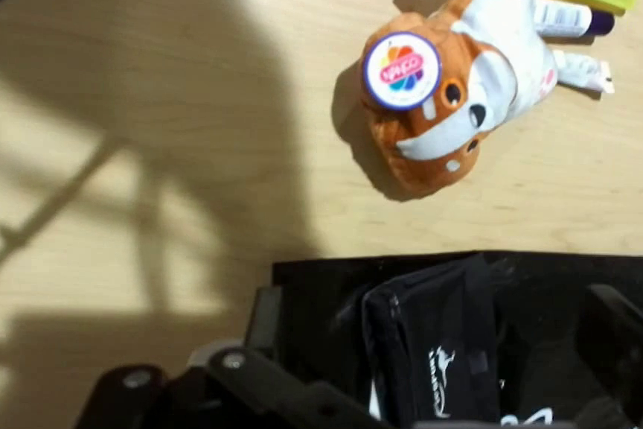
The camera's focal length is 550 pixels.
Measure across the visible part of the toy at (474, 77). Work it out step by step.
Physical span ≈ 11.6 cm
Edge pixels: (369, 124), (546, 45)
Span in pixels = √((546 − 369)² + (124 − 45)²) = 194 px
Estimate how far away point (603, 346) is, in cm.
14.6
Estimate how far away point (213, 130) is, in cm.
31.2
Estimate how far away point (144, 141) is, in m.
0.30
